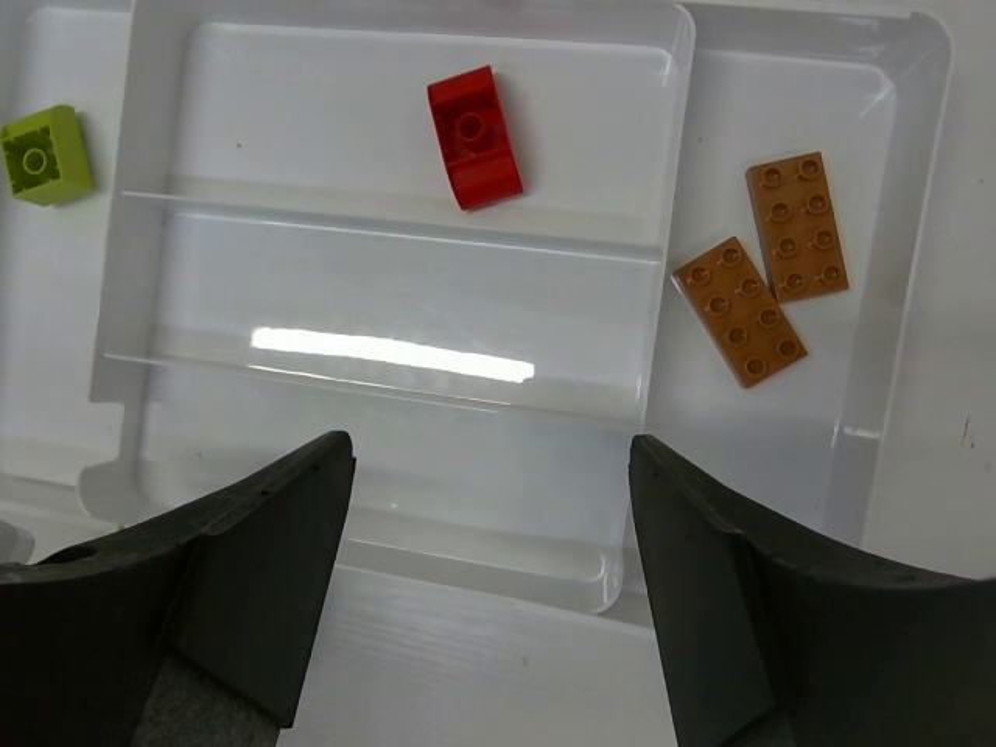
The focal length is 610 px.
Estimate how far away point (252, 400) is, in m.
0.32
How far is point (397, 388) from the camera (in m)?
0.31
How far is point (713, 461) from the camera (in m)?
0.29
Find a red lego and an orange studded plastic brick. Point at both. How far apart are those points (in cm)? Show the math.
Red lego: at (464, 105), depth ≈ 28.1 cm
Orange studded plastic brick: at (724, 287), depth ≈ 27.6 cm
Offset across the image ≈ 14.5 cm
Depth offset = 28.1 − 27.6 = 0.5 cm
Distance = √(offset across the image² + depth offset²) = √(14.5² + 0.5²) = 14.5 cm
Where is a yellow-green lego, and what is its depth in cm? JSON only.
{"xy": [47, 159], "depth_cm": 31.2}
